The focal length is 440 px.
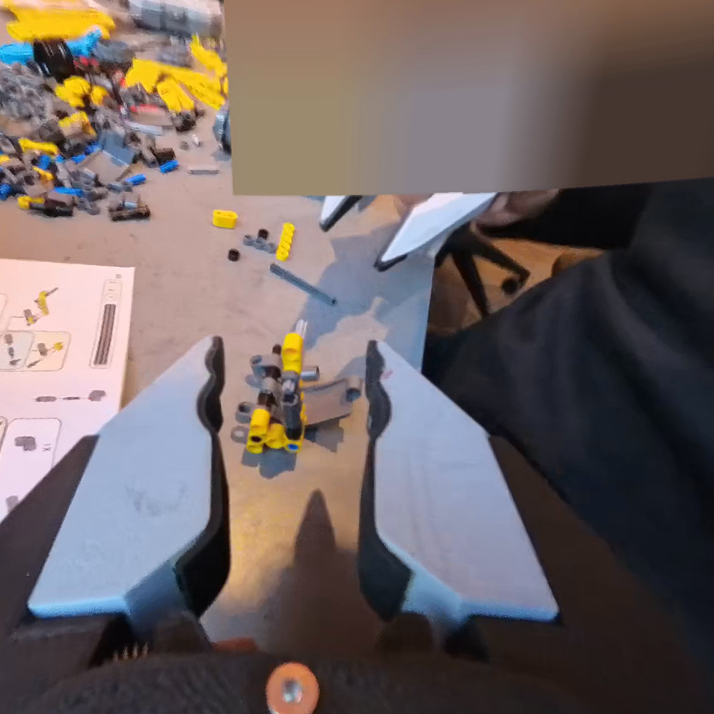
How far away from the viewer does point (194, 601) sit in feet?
0.223

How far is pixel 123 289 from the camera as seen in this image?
23.2 cm

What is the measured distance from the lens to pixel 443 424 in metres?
0.099

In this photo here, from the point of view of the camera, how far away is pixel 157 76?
41.5cm

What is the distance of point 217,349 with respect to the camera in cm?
12.1

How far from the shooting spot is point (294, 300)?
271mm

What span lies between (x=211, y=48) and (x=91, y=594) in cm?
60.5

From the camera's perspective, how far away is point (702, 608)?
0.493ft

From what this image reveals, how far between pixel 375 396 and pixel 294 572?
95mm

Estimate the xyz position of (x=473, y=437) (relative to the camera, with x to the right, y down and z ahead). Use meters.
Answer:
(0.023, 0.017, 0.096)

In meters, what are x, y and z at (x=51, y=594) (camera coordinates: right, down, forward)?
(-0.044, 0.034, 0.056)

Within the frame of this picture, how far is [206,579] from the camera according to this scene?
0.068m

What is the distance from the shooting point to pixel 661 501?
0.171 meters

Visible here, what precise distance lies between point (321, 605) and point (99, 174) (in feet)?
0.989

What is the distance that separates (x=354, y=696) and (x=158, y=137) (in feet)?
1.346

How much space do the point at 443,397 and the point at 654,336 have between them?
5.71 inches

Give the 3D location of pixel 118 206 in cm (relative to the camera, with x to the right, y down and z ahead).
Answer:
(-15.5, -9.6, 27.1)
